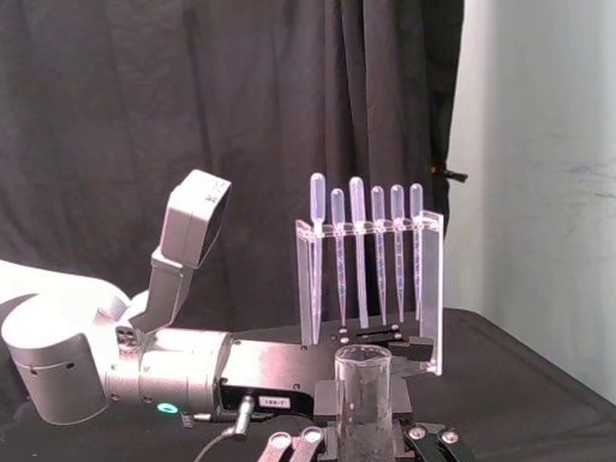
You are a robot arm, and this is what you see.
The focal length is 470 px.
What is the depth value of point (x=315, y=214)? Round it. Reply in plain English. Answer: Point (x=315, y=214) has a depth from the camera of 0.50 m.
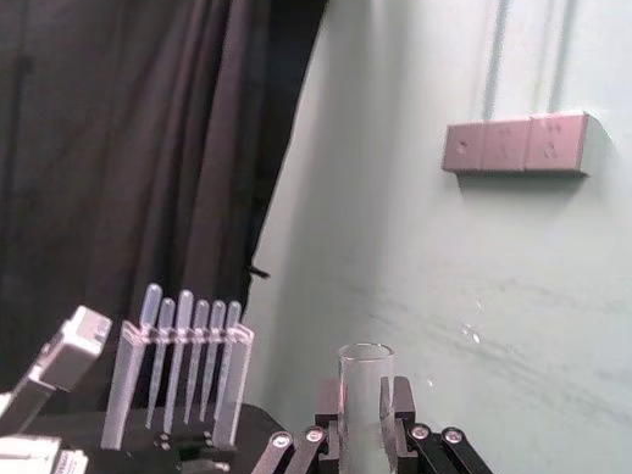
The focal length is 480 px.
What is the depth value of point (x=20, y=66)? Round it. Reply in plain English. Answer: Point (x=20, y=66) has a depth from the camera of 1.08 m.
